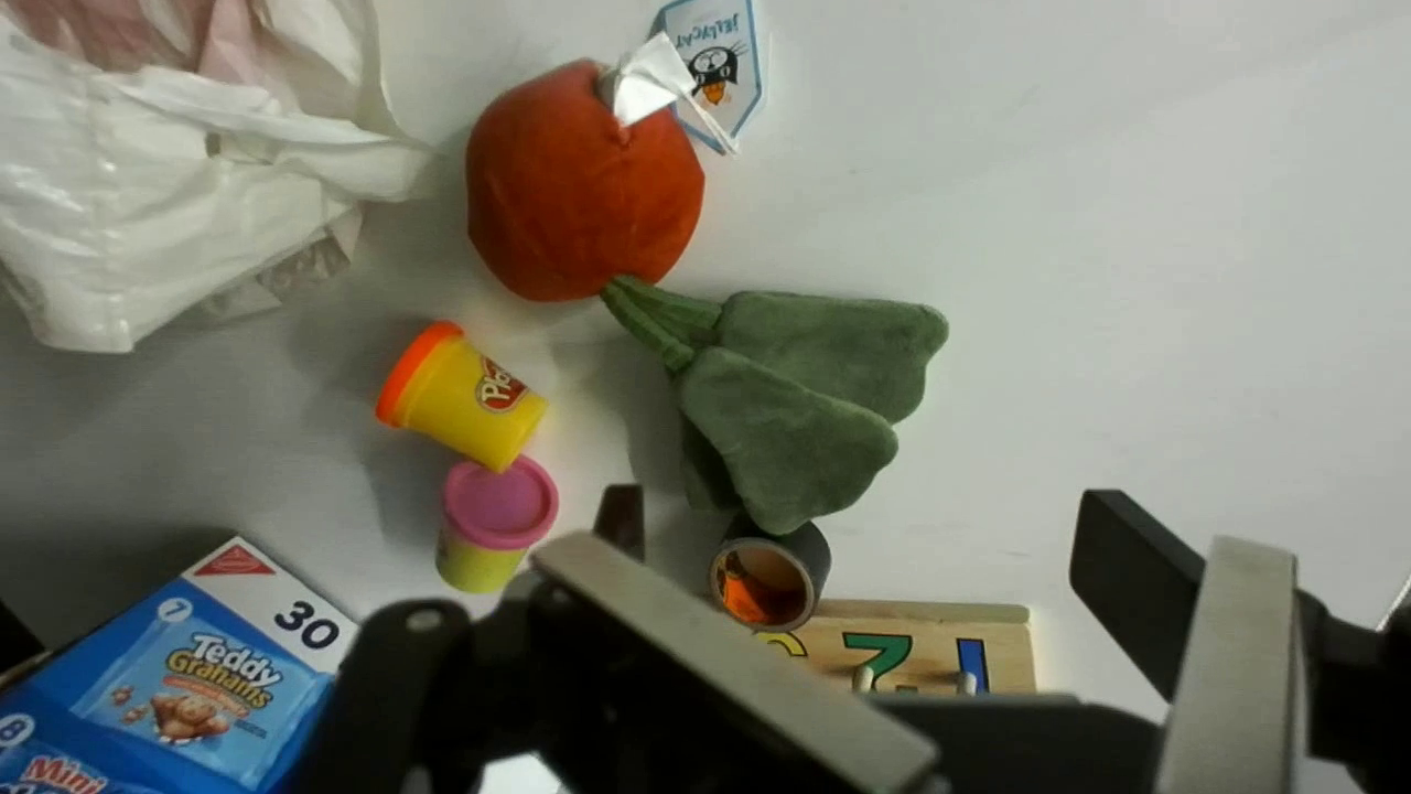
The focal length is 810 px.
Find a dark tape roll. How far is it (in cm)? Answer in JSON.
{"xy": [772, 579], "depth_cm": 35.2}
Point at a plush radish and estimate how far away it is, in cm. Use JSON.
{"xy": [584, 188], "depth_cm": 24.0}
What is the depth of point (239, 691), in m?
0.406
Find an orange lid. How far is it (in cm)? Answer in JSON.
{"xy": [417, 371], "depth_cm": 32.1}
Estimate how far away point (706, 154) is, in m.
0.291
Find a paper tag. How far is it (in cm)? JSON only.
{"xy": [717, 66], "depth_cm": 26.8}
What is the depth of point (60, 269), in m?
0.211
